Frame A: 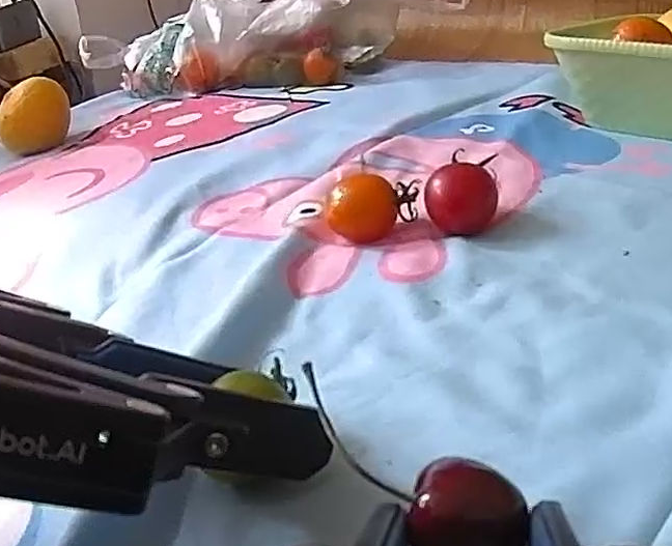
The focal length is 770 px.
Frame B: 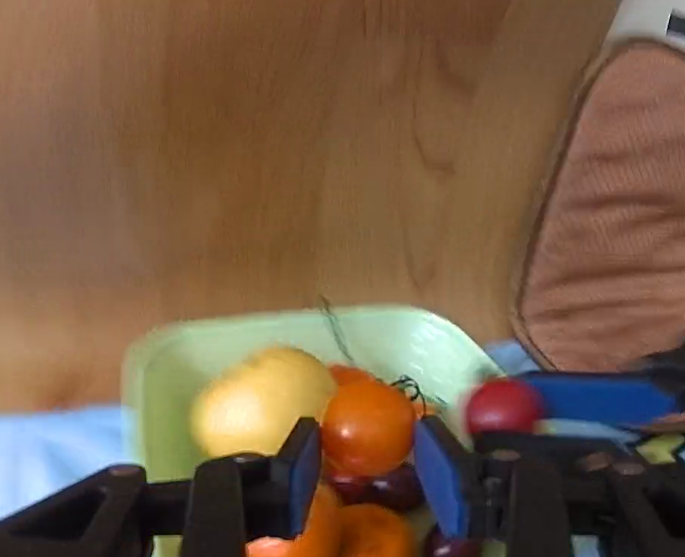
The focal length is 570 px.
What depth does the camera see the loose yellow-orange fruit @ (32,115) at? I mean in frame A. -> 58.7 cm.
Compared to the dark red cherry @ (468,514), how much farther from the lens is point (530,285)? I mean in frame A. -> 12.8 cm.
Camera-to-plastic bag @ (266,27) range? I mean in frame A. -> 63.5 cm.
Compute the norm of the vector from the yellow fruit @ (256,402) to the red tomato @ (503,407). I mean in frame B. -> 10.1 cm.
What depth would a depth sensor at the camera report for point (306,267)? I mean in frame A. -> 30.7 cm.
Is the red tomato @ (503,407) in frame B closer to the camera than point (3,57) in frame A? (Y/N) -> Y.
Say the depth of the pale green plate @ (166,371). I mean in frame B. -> 26.0 cm.
